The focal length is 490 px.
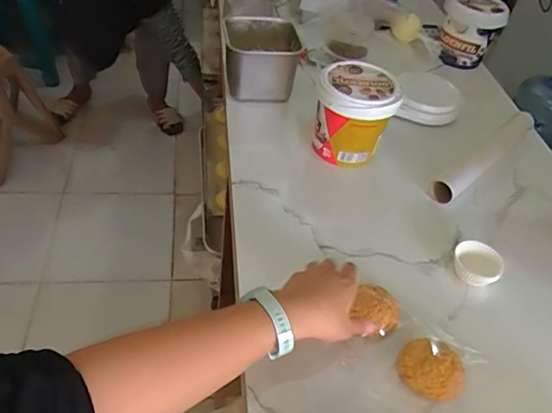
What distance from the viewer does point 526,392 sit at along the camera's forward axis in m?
0.573

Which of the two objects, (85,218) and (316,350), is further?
(85,218)

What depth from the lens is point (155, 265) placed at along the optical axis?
5.328 ft

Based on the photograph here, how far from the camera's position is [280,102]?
928mm

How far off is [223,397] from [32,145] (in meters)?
1.470

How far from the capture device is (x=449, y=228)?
0.734 m

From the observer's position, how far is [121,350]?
376mm

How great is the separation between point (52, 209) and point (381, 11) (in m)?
1.329

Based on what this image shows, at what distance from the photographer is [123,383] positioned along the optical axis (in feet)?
1.206

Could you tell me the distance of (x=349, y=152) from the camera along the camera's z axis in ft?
2.563

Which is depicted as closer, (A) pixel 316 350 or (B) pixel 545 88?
(A) pixel 316 350

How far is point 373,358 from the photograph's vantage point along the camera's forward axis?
0.549 meters

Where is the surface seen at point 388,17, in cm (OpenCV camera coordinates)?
(28.3, -47.7, 122.3)

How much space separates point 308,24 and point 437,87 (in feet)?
1.265

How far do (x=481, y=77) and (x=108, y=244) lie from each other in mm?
1295

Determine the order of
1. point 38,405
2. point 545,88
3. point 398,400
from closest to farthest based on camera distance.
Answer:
point 38,405, point 398,400, point 545,88

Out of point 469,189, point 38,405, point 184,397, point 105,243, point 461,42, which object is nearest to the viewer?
point 38,405

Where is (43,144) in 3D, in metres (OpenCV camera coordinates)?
(-0.990, -0.262, 2.065)

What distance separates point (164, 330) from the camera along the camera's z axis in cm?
39.7

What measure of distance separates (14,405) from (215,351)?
6.53 inches

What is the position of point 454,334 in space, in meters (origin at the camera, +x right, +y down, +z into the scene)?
(0.227, 0.163, 0.618)

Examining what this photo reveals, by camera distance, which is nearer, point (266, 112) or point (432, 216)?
point (432, 216)

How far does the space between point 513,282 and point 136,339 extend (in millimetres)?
525
